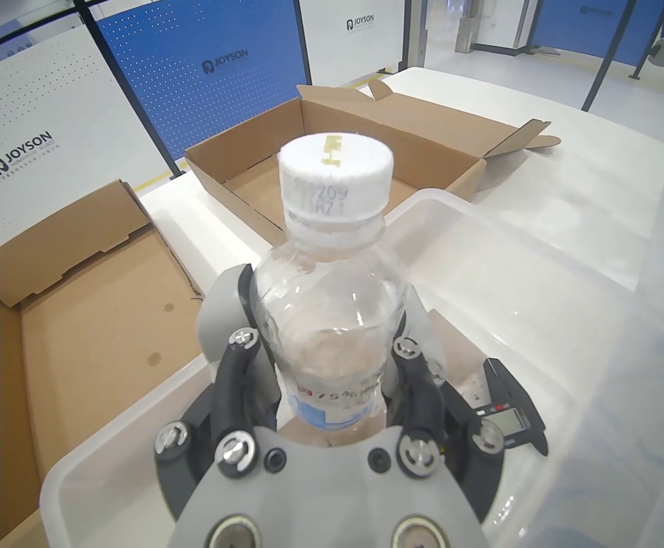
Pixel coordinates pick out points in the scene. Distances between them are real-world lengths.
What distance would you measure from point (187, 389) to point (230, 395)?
0.246ft

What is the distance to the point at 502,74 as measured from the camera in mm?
2637

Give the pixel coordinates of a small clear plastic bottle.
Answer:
[332, 291]

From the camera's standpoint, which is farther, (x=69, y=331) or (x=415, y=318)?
(x=69, y=331)

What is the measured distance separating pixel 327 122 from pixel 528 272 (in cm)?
36.2

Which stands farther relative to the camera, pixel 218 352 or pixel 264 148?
pixel 264 148

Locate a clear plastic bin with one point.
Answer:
(525, 248)

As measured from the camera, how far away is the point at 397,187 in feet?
1.132

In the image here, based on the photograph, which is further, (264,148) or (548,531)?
(264,148)

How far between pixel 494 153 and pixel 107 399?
47.8cm

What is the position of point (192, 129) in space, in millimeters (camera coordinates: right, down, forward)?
(-1088, -1254, 1939)

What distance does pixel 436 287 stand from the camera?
251 mm

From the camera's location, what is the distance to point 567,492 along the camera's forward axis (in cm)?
15.0

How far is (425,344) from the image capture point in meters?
0.100

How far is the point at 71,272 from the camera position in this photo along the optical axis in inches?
12.43

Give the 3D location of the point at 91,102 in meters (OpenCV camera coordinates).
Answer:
(-1.514, -1.173, 1.445)

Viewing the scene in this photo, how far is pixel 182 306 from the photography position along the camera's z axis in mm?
268

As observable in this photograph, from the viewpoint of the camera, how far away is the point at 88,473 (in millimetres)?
112

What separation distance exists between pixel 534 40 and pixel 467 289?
16.416 feet
